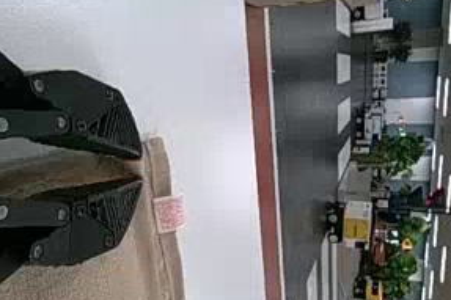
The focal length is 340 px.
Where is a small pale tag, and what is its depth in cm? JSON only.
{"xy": [168, 204], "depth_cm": 24.3}
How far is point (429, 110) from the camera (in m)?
13.819
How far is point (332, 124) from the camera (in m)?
5.888
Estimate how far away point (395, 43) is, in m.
13.213
